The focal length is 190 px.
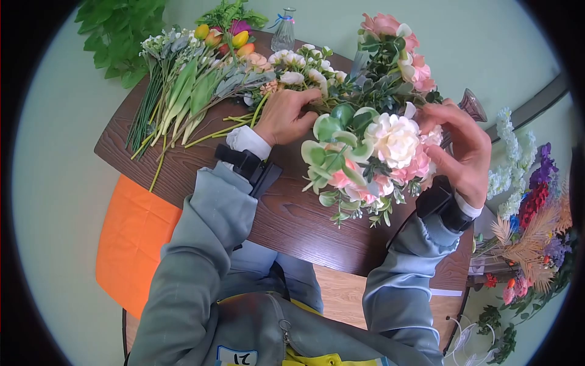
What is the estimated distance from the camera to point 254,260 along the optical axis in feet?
1.45

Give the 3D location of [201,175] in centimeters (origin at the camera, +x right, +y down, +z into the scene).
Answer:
(-13.8, -1.9, 23.9)

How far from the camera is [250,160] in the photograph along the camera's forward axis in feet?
0.83

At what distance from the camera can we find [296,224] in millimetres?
323

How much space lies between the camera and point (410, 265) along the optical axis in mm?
240

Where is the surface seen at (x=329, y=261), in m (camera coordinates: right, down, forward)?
(0.056, 0.132, 0.318)

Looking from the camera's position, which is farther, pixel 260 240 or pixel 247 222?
pixel 260 240

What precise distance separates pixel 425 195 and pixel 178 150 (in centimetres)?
42.9

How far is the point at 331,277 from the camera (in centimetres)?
102.8

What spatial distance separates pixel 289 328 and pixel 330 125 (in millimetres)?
255

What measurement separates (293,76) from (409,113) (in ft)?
0.82

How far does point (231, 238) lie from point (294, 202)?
125mm

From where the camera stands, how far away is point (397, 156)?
0.12 meters

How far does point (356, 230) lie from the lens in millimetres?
342

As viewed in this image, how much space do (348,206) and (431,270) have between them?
21.0 cm

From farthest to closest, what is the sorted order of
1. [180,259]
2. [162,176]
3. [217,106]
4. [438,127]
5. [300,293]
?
[300,293], [217,106], [162,176], [180,259], [438,127]

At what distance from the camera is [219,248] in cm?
23.8

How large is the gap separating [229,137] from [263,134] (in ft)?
0.19

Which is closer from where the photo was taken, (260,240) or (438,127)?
(438,127)

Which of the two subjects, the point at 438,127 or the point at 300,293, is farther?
the point at 300,293

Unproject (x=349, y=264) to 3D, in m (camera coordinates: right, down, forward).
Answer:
(0.095, 0.142, 0.323)

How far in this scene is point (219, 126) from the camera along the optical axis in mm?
335

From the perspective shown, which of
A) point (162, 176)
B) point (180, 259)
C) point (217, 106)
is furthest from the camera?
point (217, 106)
